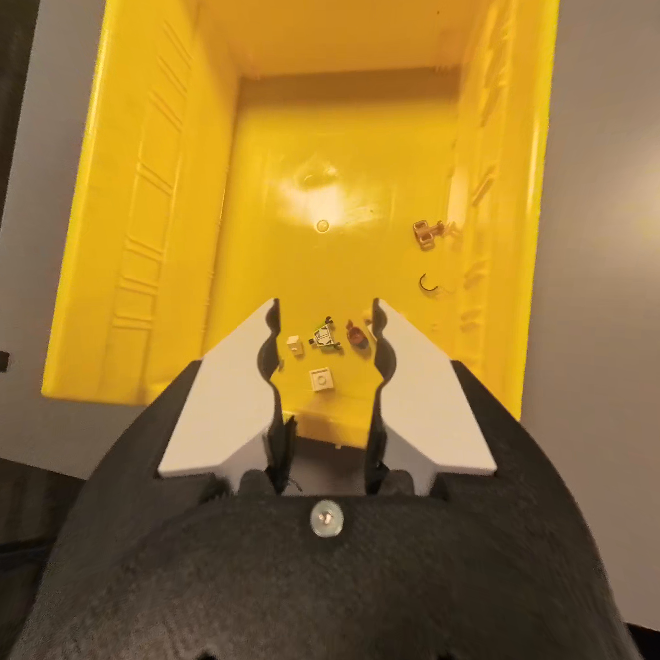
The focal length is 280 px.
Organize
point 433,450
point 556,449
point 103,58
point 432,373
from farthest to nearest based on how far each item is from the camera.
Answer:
point 556,449
point 103,58
point 432,373
point 433,450

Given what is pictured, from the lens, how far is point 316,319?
21.8 centimetres

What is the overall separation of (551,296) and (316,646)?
0.752 feet

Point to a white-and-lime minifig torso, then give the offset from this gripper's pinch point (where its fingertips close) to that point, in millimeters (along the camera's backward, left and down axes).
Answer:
(323, 337), offset (-57, 5, 21)

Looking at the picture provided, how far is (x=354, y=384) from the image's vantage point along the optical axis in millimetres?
209

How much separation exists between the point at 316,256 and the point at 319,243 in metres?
0.01

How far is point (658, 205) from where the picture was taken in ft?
0.60

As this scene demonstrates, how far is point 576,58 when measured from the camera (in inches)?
7.84

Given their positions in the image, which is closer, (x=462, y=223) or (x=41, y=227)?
(x=462, y=223)

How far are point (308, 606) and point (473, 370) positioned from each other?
0.12m

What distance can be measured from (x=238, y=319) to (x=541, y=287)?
0.23 m

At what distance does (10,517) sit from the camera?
1094mm

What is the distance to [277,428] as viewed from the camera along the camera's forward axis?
7.2 centimetres

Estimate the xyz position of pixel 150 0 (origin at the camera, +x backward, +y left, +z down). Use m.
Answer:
(-0.161, 0.104, -0.191)

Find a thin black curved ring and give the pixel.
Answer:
(427, 284)

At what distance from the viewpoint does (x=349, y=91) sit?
0.23 meters

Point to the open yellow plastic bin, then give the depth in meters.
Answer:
[143,214], 0.172 meters

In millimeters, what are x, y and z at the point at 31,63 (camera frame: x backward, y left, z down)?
(-290, 313, -279)

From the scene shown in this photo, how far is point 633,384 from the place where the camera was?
180mm

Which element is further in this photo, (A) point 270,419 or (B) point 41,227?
(B) point 41,227
